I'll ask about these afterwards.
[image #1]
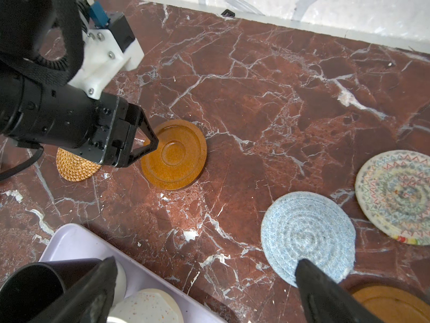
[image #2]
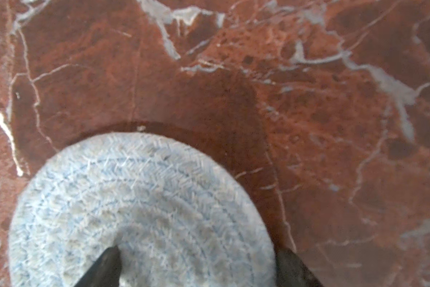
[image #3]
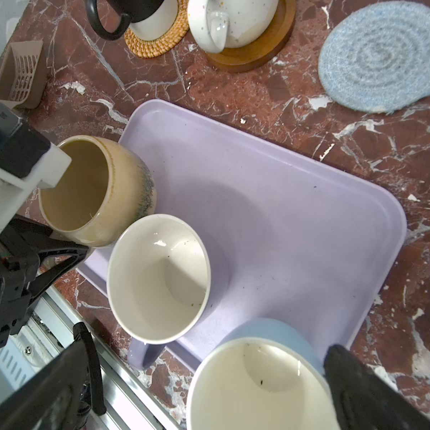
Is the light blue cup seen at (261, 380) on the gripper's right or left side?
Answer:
right
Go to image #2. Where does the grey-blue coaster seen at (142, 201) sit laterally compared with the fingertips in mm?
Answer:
left by 18 mm
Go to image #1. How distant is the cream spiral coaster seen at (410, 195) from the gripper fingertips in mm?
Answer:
around 274 mm
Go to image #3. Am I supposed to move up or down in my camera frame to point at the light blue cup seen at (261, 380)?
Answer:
down
